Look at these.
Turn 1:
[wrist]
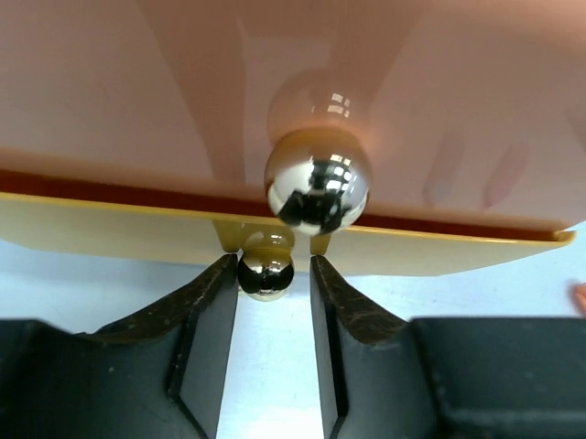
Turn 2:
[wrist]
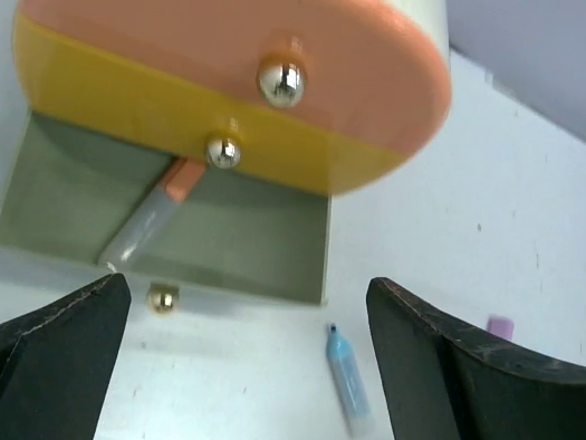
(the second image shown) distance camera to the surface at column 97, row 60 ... 7.8 inches
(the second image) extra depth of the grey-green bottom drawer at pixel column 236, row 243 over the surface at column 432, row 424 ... 10.7 inches
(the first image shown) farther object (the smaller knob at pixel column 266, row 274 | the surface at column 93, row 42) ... the smaller knob at pixel column 266, row 274
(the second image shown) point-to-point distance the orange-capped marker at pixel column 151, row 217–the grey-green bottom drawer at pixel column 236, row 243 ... 2.9 inches
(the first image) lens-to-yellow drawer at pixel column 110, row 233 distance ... 5.3 inches
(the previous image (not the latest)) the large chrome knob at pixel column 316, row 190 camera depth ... 2.9 inches
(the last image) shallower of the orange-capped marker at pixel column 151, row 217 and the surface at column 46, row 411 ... the surface at column 46, row 411
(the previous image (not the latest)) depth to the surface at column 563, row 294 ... 13.2 inches
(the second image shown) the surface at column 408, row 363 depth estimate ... 4.3 inches
